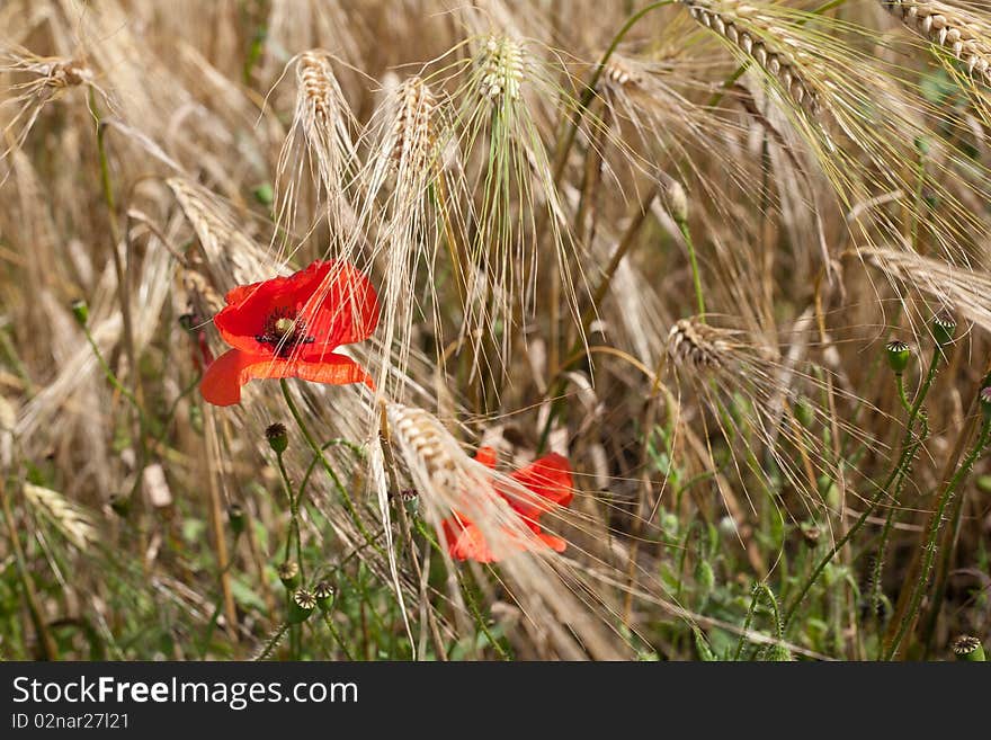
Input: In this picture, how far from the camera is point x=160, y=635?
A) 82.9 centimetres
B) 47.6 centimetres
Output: A) 82.9 centimetres
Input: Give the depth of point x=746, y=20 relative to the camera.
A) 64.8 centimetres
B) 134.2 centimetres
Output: A) 64.8 centimetres
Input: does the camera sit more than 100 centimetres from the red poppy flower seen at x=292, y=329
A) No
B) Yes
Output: A) No
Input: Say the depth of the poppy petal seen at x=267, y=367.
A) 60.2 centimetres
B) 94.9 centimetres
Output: A) 60.2 centimetres
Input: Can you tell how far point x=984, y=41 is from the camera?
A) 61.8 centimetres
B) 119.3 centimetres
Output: A) 61.8 centimetres
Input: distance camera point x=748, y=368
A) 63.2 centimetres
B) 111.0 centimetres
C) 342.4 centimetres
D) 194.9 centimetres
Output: A) 63.2 centimetres
